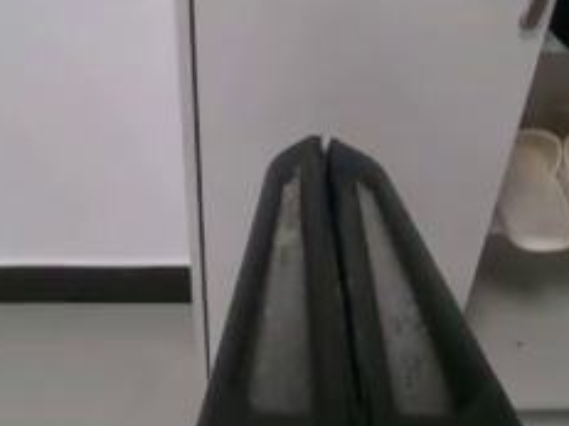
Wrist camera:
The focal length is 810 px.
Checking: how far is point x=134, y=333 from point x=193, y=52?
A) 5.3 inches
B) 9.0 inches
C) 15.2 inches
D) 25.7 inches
D
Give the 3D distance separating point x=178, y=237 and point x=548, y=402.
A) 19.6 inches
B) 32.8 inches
A
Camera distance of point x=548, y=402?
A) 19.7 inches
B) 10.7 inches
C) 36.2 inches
C
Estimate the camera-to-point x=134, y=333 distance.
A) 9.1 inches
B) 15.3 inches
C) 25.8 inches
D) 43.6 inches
D
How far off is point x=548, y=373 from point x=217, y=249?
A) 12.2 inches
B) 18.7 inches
B
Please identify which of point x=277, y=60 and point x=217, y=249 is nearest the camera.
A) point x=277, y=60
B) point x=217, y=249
A
